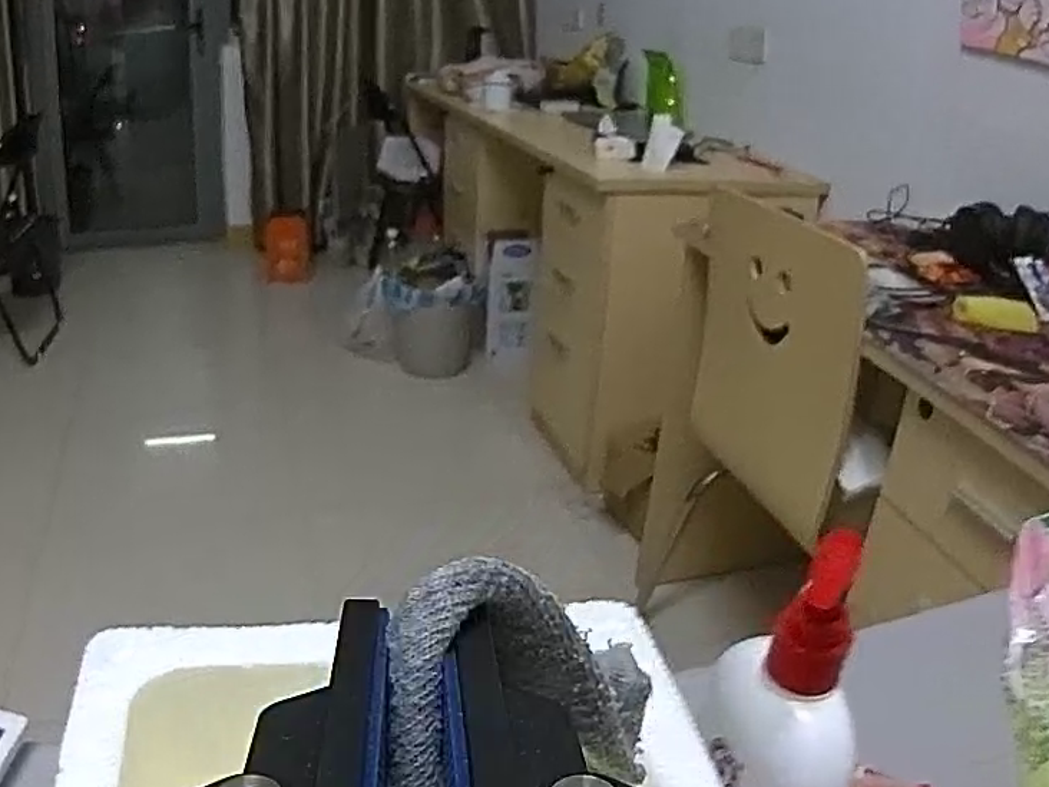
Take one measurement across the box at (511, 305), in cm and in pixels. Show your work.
Real span ≈ 36.3 cm
Edges: (511, 235), (511, 357)
Span in the image = 357 - 235 = 122 px
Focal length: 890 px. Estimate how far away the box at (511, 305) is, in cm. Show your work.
Distance from the camera = focal length × real span / span in the image = 890 × 36.3 / 122 = 264.8 cm
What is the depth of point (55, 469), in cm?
206.6
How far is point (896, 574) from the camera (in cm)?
94.7
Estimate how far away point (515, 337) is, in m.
2.605
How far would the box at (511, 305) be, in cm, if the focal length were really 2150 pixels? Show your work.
Distance from the camera = focal length × real span / span in the image = 2150 × 36.3 / 122 = 639.7 cm
